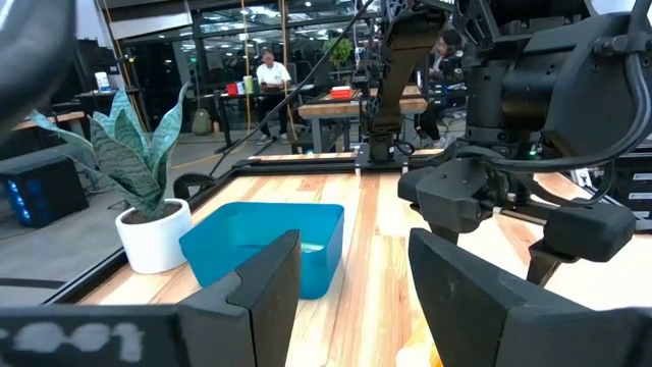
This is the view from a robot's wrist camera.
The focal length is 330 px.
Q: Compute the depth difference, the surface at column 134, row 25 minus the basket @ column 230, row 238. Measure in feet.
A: 12.5 ft
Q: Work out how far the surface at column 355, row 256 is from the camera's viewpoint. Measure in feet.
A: 1.5 ft
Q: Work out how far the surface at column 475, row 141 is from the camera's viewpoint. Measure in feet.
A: 0.9 ft
